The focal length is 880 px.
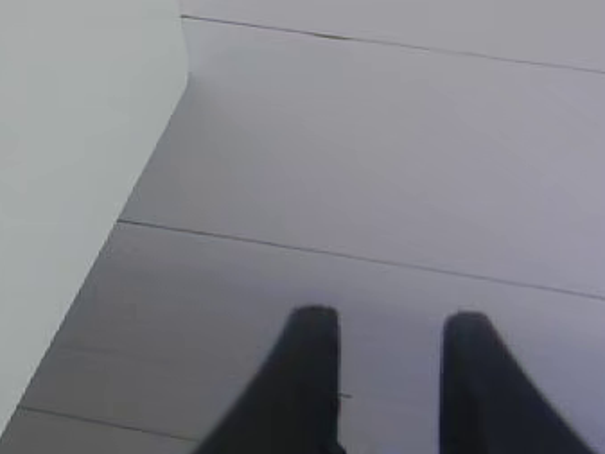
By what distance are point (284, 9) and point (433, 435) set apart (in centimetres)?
94.0

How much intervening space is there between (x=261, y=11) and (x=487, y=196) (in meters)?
0.395

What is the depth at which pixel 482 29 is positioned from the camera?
3.243 feet

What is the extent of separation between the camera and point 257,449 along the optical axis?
0.086 m

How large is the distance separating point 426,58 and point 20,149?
0.488 m

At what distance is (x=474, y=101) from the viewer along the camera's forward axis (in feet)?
3.503

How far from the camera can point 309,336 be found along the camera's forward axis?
0.114 m

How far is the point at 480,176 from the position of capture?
1.160m

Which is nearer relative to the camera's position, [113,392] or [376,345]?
[376,345]

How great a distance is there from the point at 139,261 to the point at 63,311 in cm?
58.2

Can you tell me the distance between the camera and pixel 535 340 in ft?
4.559

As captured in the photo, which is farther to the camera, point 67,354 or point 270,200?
point 67,354

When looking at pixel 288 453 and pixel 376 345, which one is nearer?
pixel 288 453

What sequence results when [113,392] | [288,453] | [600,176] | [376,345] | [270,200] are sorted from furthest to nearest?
[113,392]
[376,345]
[270,200]
[600,176]
[288,453]

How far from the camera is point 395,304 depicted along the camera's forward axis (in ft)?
4.619

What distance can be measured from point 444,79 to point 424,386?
684 mm

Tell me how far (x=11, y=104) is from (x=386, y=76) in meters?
0.483

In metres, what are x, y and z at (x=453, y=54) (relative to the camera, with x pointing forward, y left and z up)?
(1.024, -0.178, 0.204)

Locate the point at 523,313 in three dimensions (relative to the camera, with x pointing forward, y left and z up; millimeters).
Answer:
(1350, -338, -132)

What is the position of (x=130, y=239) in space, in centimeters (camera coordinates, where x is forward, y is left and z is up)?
(145.0, 27.4, -1.8)

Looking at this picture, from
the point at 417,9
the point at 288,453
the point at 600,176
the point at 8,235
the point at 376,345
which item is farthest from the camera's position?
the point at 376,345

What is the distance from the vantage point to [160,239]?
143.1 cm

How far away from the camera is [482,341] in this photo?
10.8 centimetres
